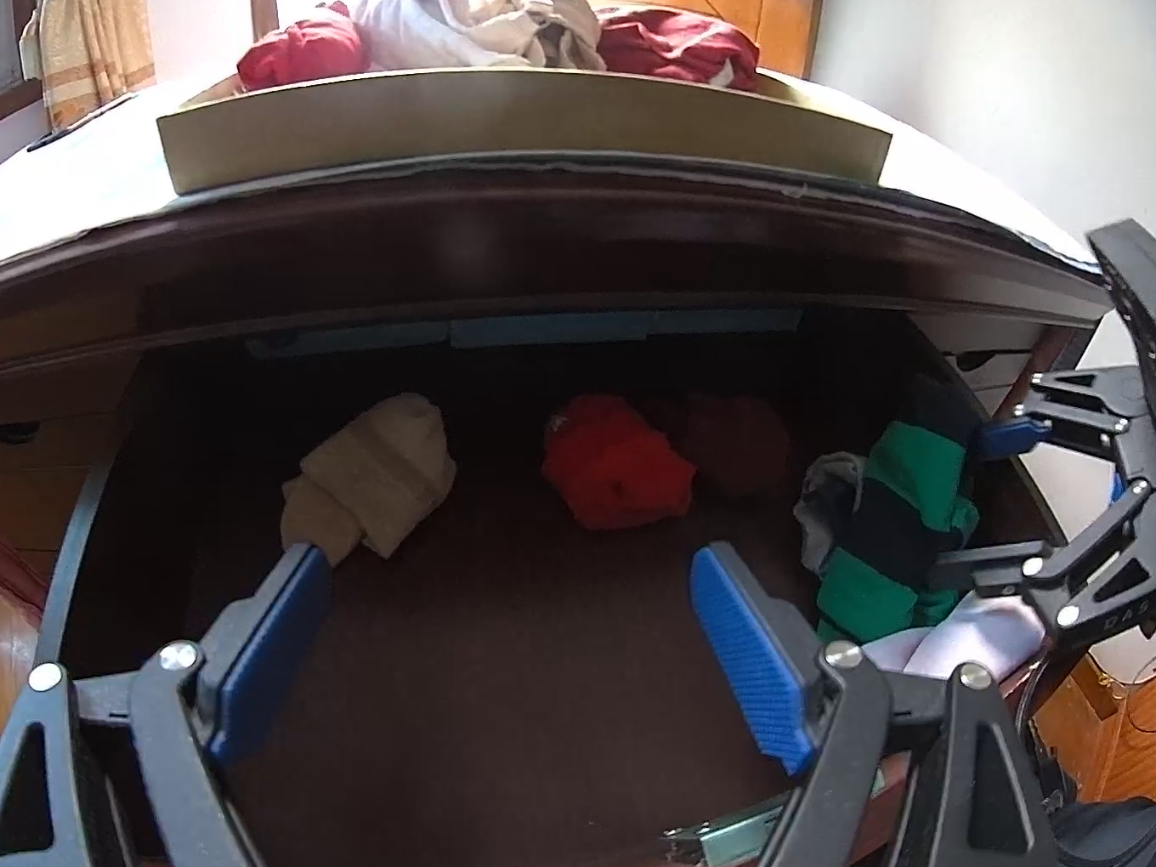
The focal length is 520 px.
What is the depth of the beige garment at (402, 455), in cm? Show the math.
Physical size: about 5.7 cm
Edge pixels: (346, 508), (442, 420)
Size in the image = sqrt((442 - 346)^2 + (508 - 420)^2) = 130 px
Distance from the camera = focal length * physical size / size in the image = 520 * 5.7 / 130 = 22.8 cm
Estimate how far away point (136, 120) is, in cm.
29.6
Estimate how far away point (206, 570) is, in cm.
20.6
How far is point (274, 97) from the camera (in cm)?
12.9
